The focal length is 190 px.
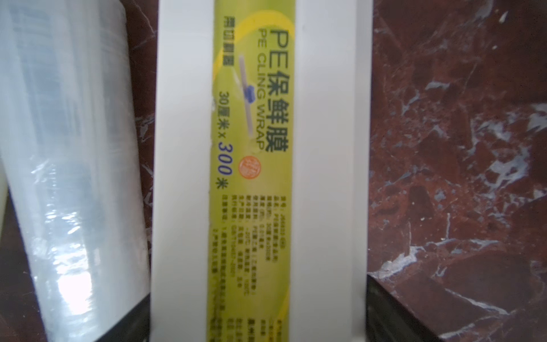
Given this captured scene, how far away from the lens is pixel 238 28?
0.068 m

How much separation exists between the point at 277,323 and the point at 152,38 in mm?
175

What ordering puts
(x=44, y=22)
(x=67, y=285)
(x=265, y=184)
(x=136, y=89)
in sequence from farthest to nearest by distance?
(x=136, y=89)
(x=67, y=285)
(x=44, y=22)
(x=265, y=184)

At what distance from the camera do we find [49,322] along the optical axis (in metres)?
0.118

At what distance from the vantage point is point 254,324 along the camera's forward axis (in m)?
0.068

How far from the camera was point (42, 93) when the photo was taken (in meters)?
0.095

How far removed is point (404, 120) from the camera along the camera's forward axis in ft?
0.447

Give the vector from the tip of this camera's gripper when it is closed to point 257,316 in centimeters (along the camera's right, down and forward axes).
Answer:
(-0.4, -0.2, -2.6)

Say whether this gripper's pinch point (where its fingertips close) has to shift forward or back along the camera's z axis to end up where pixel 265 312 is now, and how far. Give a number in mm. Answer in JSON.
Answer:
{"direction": "back", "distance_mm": 26}

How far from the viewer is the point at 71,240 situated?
111 mm

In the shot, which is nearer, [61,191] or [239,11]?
[239,11]

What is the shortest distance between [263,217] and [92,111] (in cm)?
11.2

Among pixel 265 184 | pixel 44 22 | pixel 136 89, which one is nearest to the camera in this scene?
pixel 265 184

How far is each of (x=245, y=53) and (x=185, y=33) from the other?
2.3 centimetres

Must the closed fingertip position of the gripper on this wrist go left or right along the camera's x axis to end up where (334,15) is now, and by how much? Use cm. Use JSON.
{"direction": "right", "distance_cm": 2.3}

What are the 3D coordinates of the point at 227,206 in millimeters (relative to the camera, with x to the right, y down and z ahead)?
(-14, 12, 69)

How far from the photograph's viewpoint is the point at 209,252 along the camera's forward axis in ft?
0.226

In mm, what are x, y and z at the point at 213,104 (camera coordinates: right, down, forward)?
(-19, -22, 69)

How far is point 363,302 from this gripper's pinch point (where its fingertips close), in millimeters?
43

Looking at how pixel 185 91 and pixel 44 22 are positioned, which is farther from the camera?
pixel 44 22

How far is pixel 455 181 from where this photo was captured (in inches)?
5.61

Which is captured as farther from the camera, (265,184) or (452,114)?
(452,114)

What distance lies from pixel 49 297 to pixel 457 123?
283 millimetres

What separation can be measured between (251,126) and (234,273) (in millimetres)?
49

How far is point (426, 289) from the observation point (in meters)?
0.162

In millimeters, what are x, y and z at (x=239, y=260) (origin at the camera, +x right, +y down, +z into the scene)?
(-10, 30, 69)

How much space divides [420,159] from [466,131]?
3.4cm
